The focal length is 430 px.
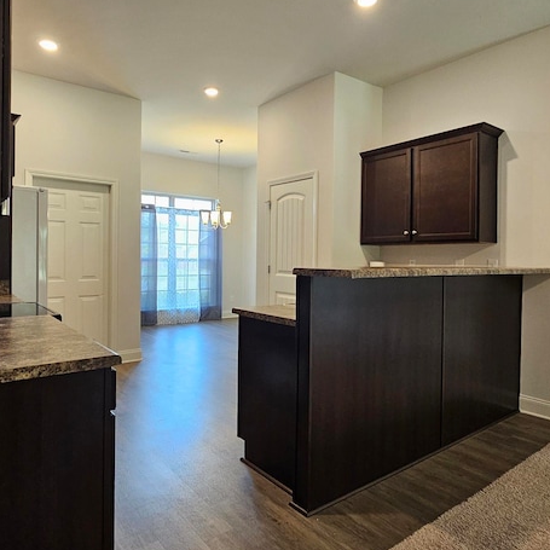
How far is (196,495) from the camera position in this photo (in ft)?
7.35

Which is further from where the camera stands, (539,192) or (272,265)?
(272,265)

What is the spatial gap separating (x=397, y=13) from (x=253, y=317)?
2556mm

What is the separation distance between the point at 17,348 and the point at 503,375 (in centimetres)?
333

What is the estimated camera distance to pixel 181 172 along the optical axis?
26.5 ft

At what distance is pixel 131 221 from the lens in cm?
505

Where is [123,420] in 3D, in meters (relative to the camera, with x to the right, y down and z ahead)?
(-1.12, 1.06, 3.23)

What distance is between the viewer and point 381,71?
422cm

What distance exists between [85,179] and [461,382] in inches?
163

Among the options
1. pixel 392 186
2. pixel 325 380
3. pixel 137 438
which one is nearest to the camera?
pixel 325 380

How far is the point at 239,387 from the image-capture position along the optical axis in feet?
8.52

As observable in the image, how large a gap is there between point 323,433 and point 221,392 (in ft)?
6.44

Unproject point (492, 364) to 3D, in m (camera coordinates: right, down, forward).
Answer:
(1.61, 0.66, 3.29)

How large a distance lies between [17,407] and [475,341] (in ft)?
9.34

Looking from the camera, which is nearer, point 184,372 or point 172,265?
point 184,372

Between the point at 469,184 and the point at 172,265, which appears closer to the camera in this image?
the point at 469,184

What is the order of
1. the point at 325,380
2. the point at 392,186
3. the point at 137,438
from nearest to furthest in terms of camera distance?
the point at 325,380 → the point at 137,438 → the point at 392,186

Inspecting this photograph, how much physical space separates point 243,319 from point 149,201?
231 inches

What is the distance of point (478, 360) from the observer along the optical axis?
314 cm

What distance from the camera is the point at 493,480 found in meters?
2.42

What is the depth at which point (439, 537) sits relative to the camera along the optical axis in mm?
1909

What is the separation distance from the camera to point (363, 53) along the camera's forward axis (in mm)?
3830

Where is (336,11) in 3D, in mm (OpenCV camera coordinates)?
(457, -1966, 3163)
